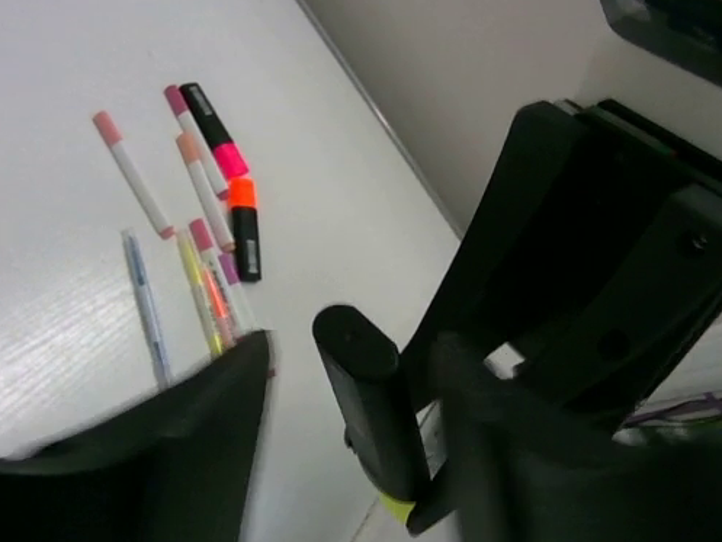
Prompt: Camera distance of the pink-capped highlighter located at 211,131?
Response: About 56.8 cm.

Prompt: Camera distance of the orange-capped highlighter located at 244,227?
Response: About 55.1 cm.

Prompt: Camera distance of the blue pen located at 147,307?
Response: About 46.5 cm.

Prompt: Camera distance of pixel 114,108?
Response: About 51.5 cm.

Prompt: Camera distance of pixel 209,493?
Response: About 9.5 cm.

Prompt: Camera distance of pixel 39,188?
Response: About 44.4 cm.

